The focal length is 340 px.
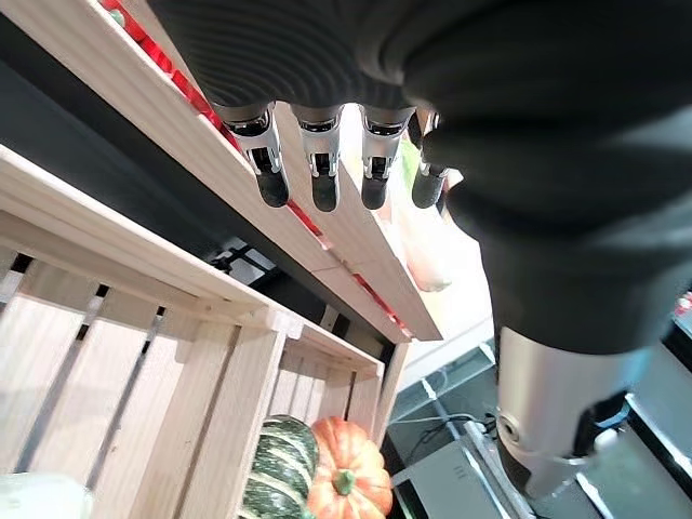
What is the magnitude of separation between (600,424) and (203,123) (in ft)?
0.963

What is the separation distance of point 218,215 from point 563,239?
0.365 meters

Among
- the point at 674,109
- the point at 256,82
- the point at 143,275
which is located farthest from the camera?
the point at 143,275

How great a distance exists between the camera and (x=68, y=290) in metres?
0.355

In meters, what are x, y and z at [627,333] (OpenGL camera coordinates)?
(0.053, -0.010, -0.067)

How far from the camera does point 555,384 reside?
0.274 ft

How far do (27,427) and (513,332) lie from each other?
1.485 ft

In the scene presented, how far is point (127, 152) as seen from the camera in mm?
289

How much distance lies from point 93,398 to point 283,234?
0.280 metres

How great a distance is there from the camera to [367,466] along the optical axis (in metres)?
0.662

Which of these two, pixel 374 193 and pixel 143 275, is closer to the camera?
pixel 374 193

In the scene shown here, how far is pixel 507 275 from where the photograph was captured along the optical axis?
69 millimetres

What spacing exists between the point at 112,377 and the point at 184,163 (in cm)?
27.3

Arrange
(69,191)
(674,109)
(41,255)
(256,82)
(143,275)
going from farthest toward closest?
(143,275) → (41,255) → (69,191) → (256,82) → (674,109)

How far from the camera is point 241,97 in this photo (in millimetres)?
91

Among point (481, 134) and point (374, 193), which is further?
point (374, 193)

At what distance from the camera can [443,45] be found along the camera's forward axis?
4.9 cm

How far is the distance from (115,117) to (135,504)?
0.436m

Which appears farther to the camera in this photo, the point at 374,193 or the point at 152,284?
the point at 152,284

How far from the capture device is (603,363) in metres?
0.074

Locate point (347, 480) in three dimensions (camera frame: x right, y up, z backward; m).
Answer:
(-0.015, -0.358, -0.614)

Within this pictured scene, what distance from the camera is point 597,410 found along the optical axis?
0.280 ft

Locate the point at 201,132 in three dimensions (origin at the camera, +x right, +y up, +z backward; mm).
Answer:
(-121, 116, -268)
